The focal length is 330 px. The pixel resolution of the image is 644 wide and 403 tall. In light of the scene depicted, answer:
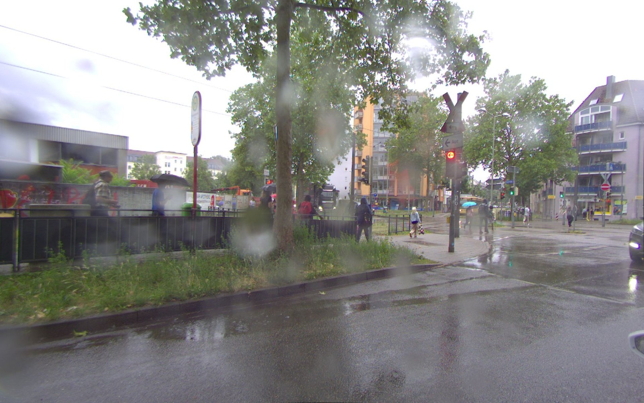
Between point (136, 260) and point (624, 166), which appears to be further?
point (624, 166)

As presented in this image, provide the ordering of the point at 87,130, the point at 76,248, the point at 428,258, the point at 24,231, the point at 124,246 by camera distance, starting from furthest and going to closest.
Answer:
1. the point at 87,130
2. the point at 428,258
3. the point at 124,246
4. the point at 76,248
5. the point at 24,231

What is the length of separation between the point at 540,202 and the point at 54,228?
7819cm

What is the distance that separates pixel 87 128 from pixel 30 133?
2611mm

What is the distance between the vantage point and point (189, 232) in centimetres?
742

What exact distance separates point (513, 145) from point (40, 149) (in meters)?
48.8

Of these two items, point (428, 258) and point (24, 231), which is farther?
point (428, 258)

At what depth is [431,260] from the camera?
8298 mm

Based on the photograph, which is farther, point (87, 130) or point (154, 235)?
point (87, 130)

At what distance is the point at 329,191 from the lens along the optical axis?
4530 cm

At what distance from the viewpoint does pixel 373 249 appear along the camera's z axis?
877 cm

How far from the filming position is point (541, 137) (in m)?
34.7

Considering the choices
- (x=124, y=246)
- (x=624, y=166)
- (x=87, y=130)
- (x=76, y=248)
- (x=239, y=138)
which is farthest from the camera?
(x=624, y=166)

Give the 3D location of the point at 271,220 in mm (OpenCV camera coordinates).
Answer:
(-1133, 349, 7059)

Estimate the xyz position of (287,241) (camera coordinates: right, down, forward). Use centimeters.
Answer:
(-79, 77, 705)

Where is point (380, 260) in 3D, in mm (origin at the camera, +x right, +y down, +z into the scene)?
(1233, 1189, 7257)

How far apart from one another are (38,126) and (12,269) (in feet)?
55.9

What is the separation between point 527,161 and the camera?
3356 centimetres

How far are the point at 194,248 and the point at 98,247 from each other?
172cm

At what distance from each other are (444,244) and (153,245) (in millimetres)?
9482

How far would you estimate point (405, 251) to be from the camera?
349 inches

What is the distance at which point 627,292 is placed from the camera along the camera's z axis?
8.90m

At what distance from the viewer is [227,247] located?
248 inches
